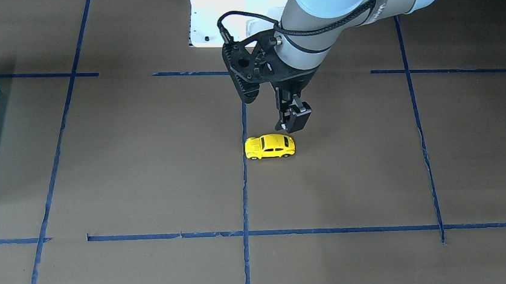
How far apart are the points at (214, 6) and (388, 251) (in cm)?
73.1
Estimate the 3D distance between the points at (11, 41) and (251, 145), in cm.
65.5
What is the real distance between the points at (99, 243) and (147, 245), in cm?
9.4
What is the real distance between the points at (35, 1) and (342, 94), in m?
0.814
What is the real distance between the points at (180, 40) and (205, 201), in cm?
43.3
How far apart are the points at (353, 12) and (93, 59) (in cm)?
74.9
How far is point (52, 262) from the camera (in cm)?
79.6
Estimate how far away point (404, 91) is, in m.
1.001
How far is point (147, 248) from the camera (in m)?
0.814
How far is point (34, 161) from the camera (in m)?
0.880
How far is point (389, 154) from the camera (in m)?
0.924
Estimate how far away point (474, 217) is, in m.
0.873
